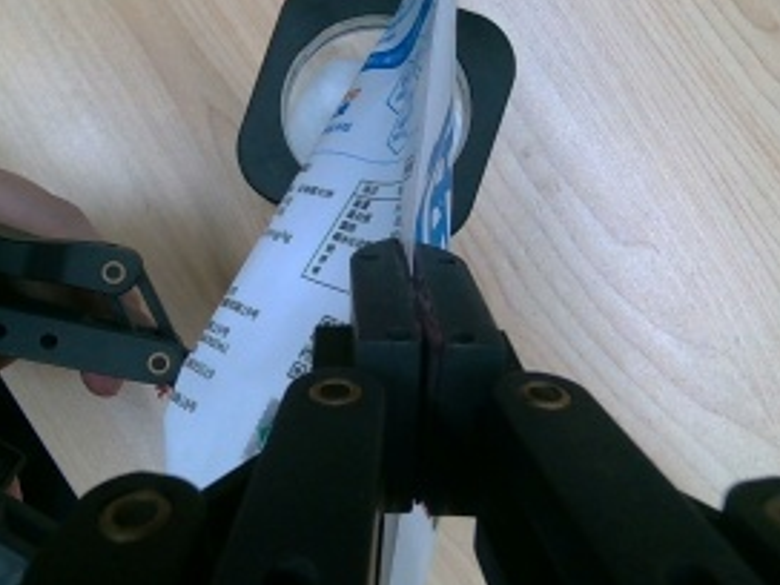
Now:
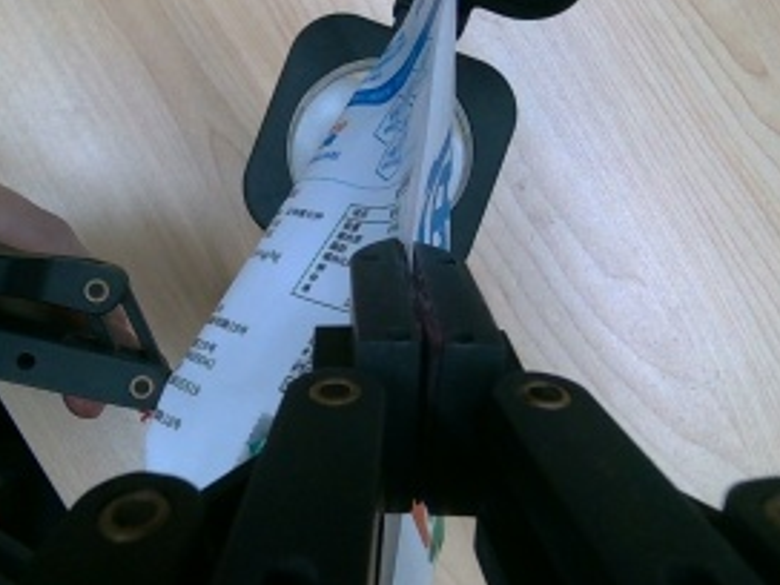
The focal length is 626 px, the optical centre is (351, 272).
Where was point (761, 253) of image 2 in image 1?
[778, 215]
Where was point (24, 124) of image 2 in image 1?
[23, 109]
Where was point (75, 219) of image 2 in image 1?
[81, 203]
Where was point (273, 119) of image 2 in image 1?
[265, 84]
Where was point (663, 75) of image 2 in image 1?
[670, 35]
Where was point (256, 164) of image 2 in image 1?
[249, 133]
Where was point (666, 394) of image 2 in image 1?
[684, 363]
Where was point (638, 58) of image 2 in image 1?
[643, 19]
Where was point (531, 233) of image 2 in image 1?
[539, 202]
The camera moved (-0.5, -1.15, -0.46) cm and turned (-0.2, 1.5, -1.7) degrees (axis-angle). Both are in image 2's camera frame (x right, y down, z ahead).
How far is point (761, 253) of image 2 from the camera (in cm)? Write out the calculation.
Same point in image 1: (778, 215)
Lens distortion: small
Corrected for the turn = (778, 215) rotated by (0.2, -1.5, 1.7) degrees = (756, 226)
Shift in y = 226 - 253 = -27 px
Pixels from centre = 226 - 272 = -46 px
Depth = (focal length * move down - pixels from centre * move ahead) / shift = (626 * (-1.15) - (-46) * (-0.46)) / (-27) = (-719.9 - 21.16) / (-27) = -741.06 / (-27) = 27.4 cm
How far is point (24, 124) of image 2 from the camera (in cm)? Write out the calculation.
Same point in image 1: (23, 109)
Lens distortion: small
Corrected for the turn = (23, 109) rotated by (0.2, -1.5, 1.7) degrees = (7, 94)
Shift in y = 94 - 124 = -30 px
Pixels from centre = 94 - 272 = -178 px
Depth = (focal length * move down - pixels from centre * move ahead) / shift = (626 * (-1.15) - (-178) * (-0.46)) / (-30) = (-719.9 - 81.88) / (-30) = -801.78 / (-30) = 26.7 cm
